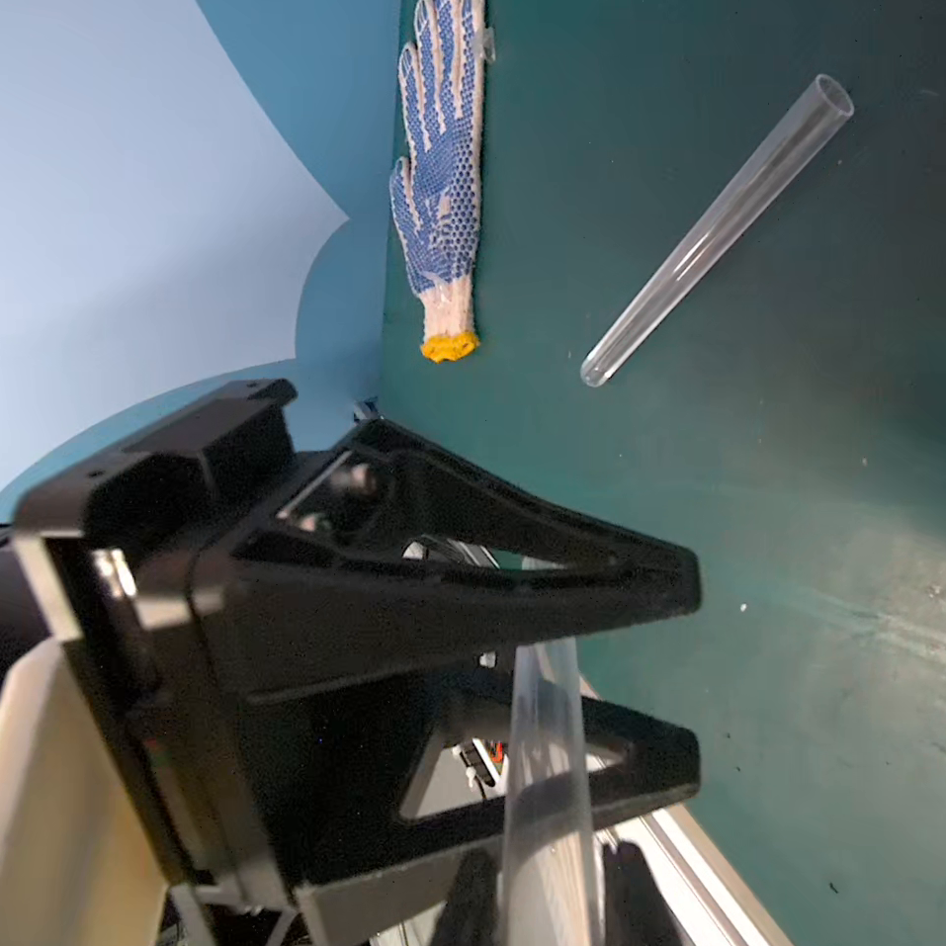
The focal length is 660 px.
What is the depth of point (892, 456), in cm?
19.9
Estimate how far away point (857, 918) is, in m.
0.221
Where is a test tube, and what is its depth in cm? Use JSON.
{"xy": [822, 111], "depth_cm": 20.8}
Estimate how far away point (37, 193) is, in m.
0.485
